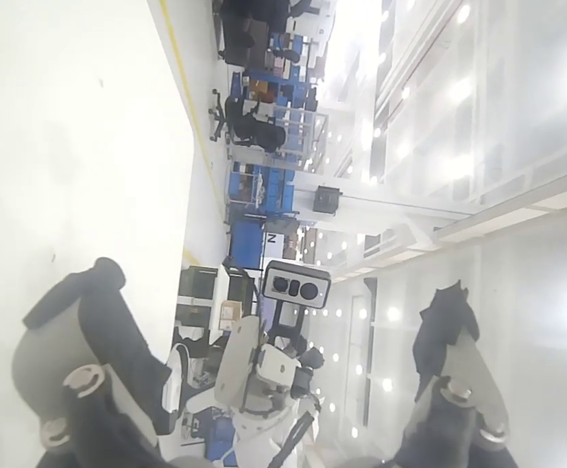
### Please report the distance between the lens and the point at (436, 139).
[A] 9.51 m
[B] 15.12 m
[C] 3.76 m
[D] 5.98 m
[D]

### Quick one: depth of the point at (289, 230)?
[A] 7.24 m
[B] 11.16 m
[A]

### Calculate the distance from the point at (289, 230) to the point at (290, 205).
[A] 1.18 m
[B] 0.66 m
[B]

### Depth comparison between the point at (290, 205) and the point at (254, 23): which is farther?
[A] the point at (254, 23)
[B] the point at (290, 205)
[B]

### does the point at (27, 5) exceed 0.5 m in distance from the camera
[A] No
[B] Yes
[A]

### how far apart the point at (170, 319) and the point at (91, 89)
[A] 0.96 m
[B] 0.52 m
[B]

### The point at (170, 319) is less than 0.97 m from camera, true?
[A] No
[B] Yes
[B]

### Distance of the point at (91, 89) from the lens?
[A] 0.74 m
[B] 0.17 m
[C] 0.35 m
[C]

